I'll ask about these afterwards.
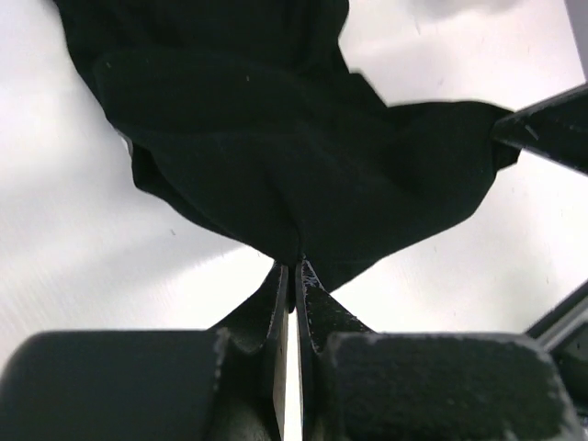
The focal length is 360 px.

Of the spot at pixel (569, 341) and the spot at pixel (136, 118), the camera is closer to the spot at pixel (136, 118).
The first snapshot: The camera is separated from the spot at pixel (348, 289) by 37.1 centimetres.
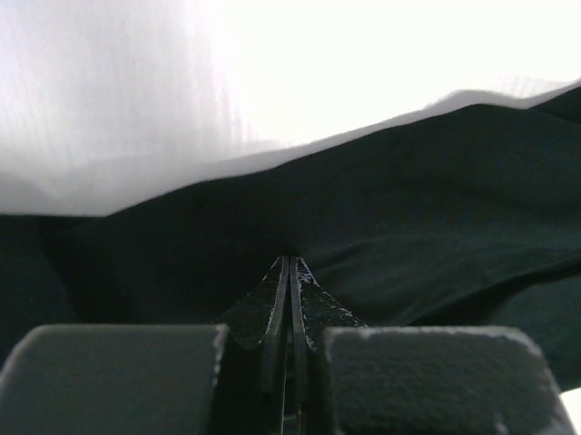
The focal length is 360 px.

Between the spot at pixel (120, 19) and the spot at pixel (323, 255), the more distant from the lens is the spot at pixel (323, 255).
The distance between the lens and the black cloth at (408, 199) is 15.0 centimetres.
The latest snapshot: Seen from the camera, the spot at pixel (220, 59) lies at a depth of 12.2 centimetres.
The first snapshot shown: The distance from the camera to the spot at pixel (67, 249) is 27.5 centimetres.
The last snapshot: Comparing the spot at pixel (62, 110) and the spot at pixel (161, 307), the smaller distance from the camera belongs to the spot at pixel (62, 110).
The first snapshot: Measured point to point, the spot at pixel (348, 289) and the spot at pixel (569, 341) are 36.4 centimetres apart.
